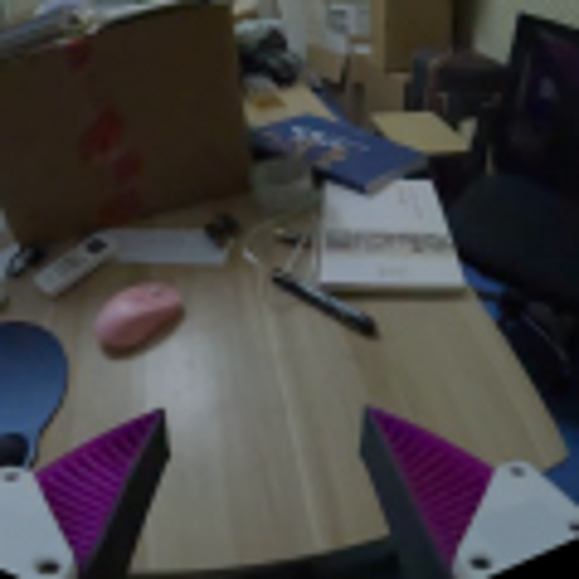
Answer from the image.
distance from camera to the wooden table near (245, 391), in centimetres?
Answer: 41.0 cm
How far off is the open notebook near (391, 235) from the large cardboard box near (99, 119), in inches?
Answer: 17.1 in
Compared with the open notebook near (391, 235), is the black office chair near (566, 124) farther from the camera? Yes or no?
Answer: Yes
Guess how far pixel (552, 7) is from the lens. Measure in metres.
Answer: 1.175 m
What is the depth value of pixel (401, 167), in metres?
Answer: 0.683 m
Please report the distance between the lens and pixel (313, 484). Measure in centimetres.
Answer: 33.5 cm
